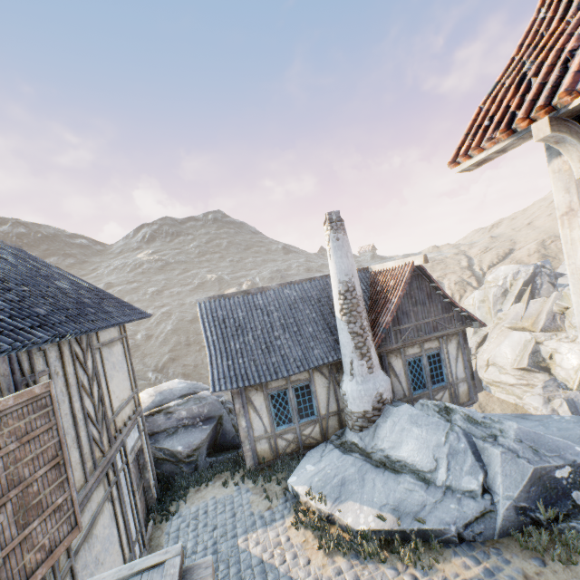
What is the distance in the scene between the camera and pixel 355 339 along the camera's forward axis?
957 cm

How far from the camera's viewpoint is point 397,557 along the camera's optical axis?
5.99 m

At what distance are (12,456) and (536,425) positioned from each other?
41.4ft

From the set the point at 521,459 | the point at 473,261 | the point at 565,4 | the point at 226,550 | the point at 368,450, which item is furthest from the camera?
the point at 473,261

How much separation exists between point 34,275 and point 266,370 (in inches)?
264

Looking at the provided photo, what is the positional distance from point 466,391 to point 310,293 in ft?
23.6

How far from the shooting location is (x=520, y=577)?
5.21 meters

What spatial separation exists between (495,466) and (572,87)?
7469 millimetres

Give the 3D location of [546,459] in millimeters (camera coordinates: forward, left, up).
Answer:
(6406, -5676, -3754)

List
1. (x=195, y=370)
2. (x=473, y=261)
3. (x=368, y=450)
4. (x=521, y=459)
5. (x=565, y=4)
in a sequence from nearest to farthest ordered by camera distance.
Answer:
(x=565, y=4)
(x=521, y=459)
(x=368, y=450)
(x=195, y=370)
(x=473, y=261)

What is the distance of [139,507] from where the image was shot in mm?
7367

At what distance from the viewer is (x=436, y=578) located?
17.9ft

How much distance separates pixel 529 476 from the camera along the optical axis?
20.5 ft

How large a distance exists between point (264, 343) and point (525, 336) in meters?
30.5

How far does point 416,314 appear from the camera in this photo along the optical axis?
1069 centimetres

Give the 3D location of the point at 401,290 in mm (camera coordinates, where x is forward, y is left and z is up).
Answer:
(10258, -3927, -16)

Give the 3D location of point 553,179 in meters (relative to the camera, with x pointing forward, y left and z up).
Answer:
(3.03, -2.75, 1.15)

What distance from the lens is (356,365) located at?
9594mm

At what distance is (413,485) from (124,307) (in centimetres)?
938

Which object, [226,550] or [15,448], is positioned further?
[226,550]

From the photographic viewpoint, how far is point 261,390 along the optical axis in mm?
9930

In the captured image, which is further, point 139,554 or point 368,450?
point 368,450

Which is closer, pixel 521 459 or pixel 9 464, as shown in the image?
pixel 9 464
